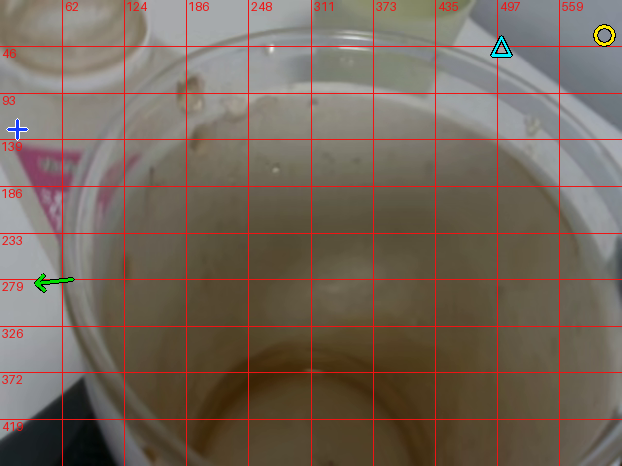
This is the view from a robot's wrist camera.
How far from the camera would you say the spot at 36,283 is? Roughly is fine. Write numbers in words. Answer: Twenty-eight centimetres.
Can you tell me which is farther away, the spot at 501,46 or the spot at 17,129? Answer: The spot at 501,46.
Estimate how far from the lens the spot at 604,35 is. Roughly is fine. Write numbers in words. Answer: Forty-eight centimetres.
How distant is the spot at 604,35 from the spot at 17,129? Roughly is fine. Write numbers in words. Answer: Forty-four centimetres.
